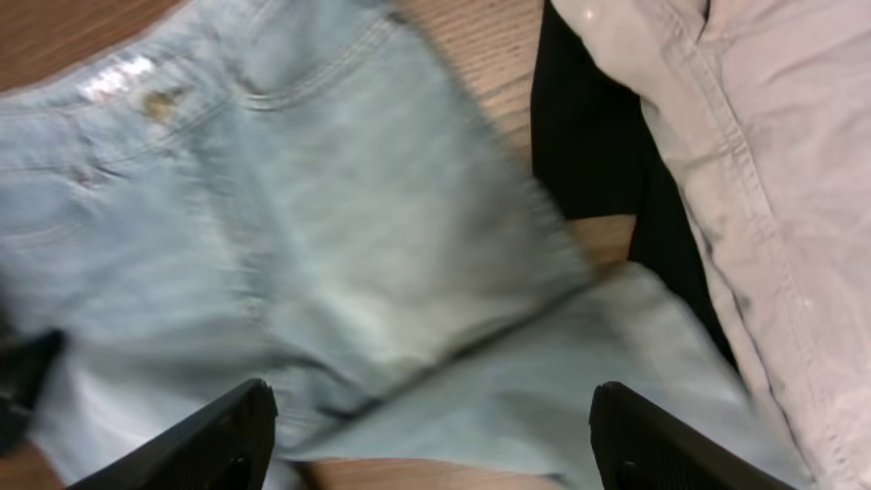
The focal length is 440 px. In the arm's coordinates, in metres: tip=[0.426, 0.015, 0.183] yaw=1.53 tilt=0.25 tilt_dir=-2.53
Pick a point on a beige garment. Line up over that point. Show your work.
Beige garment: at (749, 72)
Where the gripper would land: (478, 230)
Error right in the picture ≈ 0.119 m
Error up in the picture ≈ 0.085 m
Picture right, in the arm's axes = (cos(yaw), sin(yaw)) = (cos(1.53), sin(1.53)) = (0.041, 0.999)
Picture up, in the arm's axes = (-sin(yaw), cos(yaw)) = (-0.999, 0.041)
Move = error right · picture right + error up · picture up = 0.119 · (0.041, 0.999) + 0.085 · (-0.999, 0.041) = (-0.080, 0.122) m
Goal = tip + move = (0.426, 0.015) + (-0.080, 0.122) = (0.346, 0.137) m
Length of the move = √((-0.080)² + 0.122²) = 0.146 m
Lined up already (within 0.02 m)? 0.146 ≥ 0.02, so no
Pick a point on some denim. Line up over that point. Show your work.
Denim: at (279, 223)
Where the gripper would land: (478, 230)
Error right in the picture ≈ -0.135 m
Error up in the picture ≈ -0.002 m
Picture right, in the arm's axes = (cos(yaw), sin(yaw)) = (cos(1.53), sin(1.53)) = (0.041, 0.999)
Picture up, in the arm's axes = (-sin(yaw), cos(yaw)) = (-0.999, 0.041)
Move = error right · picture right + error up · picture up = -0.135 · (0.041, 0.999) + (-0.002) · (-0.999, 0.041) = (-0.004, -0.135) m
Goal = tip + move = (0.426, 0.015) + (-0.004, -0.135) = (0.422, -0.120) m
Length of the move = √((-0.004)² + (-0.135)²) = 0.135 m
Lined up already (within 0.02 m)? 0.135 ≥ 0.02, so no
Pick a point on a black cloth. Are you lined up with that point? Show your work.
Black cloth: at (600, 169)
Where the gripper would land: (478, 230)
Error right in the picture ≈ 0.067 m
Error up in the picture ≈ 0.040 m
Picture right, in the arm's axes = (cos(yaw), sin(yaw)) = (cos(1.53), sin(1.53)) = (0.041, 0.999)
Picture up, in the arm's axes = (-sin(yaw), cos(yaw)) = (-0.999, 0.041)
Move = error right · picture right + error up · picture up = 0.067 · (0.041, 0.999) + 0.040 · (-0.999, 0.041) = (-0.037, 0.069) m
Goal = tip + move = (0.426, 0.015) + (-0.037, 0.069) = (0.389, 0.084) m
Length of the move = √((-0.037)² + 0.069²) = 0.078 m
Lined up (within 0.02 m)? 0.078 ≥ 0.02, so no
